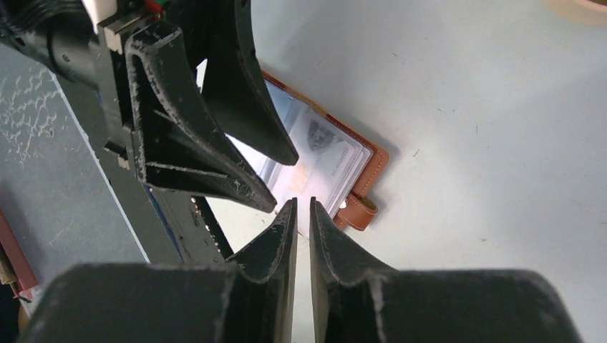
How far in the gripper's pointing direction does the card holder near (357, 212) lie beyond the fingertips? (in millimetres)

42

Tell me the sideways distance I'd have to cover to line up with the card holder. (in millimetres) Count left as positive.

-41

